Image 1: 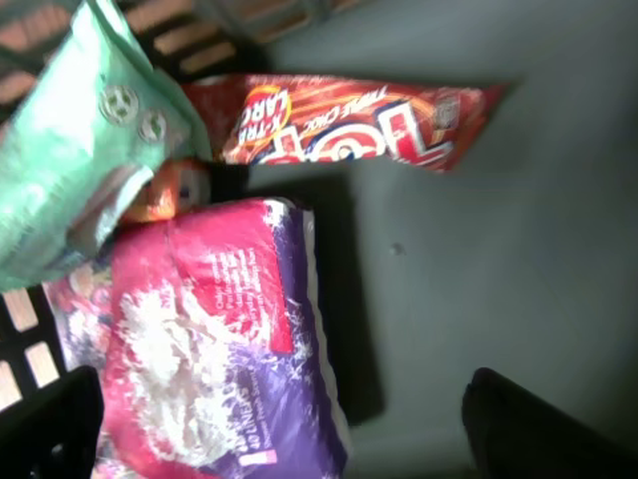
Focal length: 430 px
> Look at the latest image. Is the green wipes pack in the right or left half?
left
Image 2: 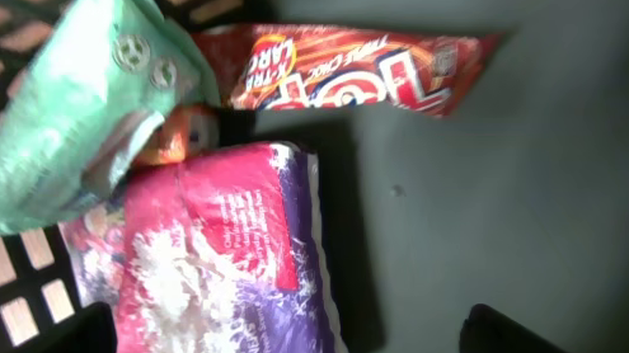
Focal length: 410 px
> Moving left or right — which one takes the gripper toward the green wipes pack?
left
